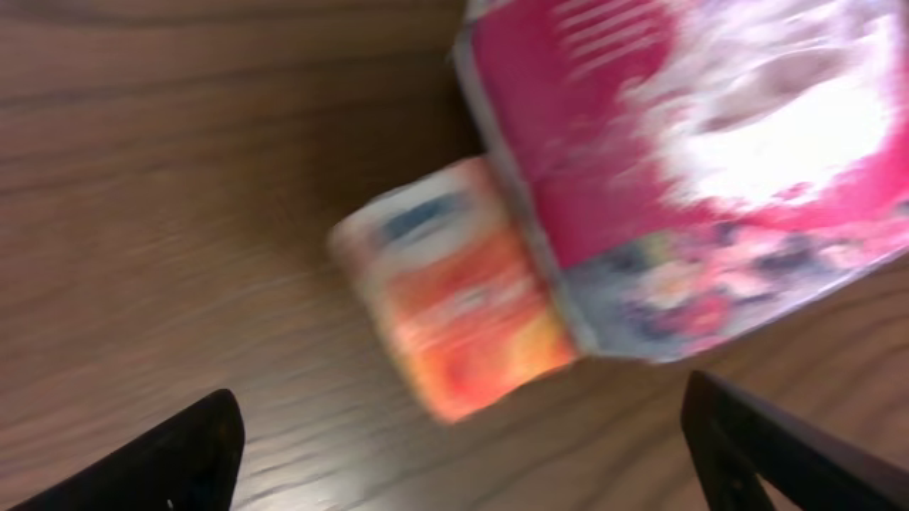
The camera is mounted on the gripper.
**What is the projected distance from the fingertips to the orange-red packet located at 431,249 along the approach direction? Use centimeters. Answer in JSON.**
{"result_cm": 5.4}

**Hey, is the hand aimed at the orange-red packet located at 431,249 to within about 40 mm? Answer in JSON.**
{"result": true}

